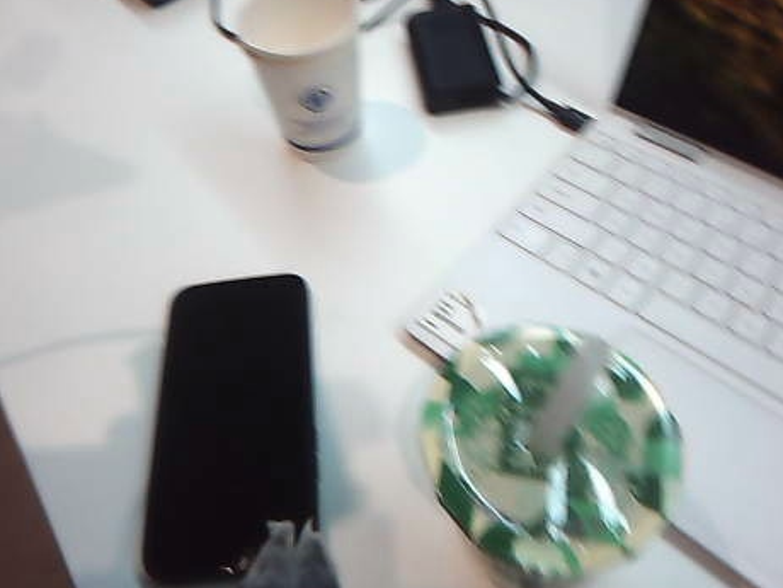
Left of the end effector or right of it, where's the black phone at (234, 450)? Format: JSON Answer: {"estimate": "left"}
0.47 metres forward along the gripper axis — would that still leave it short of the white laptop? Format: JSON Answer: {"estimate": false}
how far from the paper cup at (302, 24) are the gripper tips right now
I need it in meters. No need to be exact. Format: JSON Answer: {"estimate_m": 0.42}
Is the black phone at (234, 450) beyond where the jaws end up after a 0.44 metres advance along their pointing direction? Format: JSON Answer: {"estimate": false}
